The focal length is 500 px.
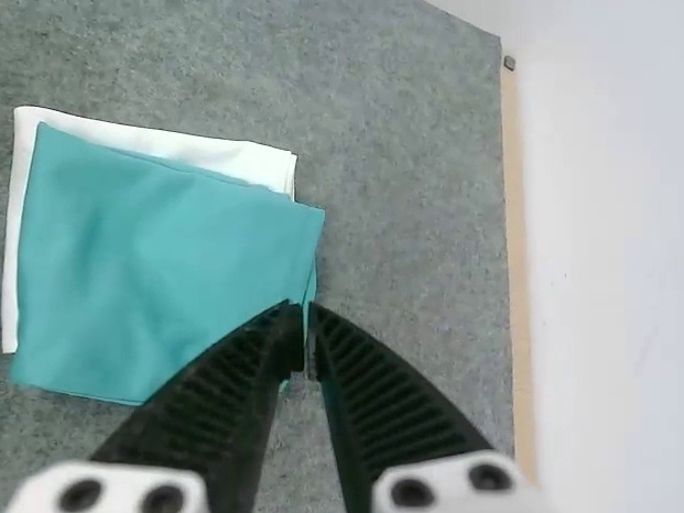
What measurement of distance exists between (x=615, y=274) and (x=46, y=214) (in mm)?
429

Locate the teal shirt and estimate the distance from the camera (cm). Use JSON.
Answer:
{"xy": [156, 268], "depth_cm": 28.4}

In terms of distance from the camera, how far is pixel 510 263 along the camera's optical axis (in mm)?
492

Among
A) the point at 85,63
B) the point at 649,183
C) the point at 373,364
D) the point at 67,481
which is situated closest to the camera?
the point at 67,481

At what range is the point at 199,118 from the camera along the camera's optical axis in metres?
0.356

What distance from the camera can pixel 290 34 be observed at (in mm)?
407

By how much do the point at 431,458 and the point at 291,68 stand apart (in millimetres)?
371

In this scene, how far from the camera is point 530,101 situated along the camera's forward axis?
52.7 centimetres

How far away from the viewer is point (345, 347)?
0.380 feet

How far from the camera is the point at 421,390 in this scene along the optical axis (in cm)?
10.0

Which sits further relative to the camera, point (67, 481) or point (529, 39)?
point (529, 39)

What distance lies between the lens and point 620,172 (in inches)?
17.32

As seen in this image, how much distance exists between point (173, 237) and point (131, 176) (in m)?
0.043

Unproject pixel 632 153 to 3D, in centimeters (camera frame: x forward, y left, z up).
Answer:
(43.2, -24.9, 8.8)

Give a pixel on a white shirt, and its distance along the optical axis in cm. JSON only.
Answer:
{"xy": [156, 140], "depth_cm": 32.1}

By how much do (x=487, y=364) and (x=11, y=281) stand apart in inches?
14.54

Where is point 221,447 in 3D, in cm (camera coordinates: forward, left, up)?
(8.5, 2.0, -3.2)

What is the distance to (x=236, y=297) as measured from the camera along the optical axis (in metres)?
0.300

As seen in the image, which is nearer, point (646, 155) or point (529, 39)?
point (646, 155)
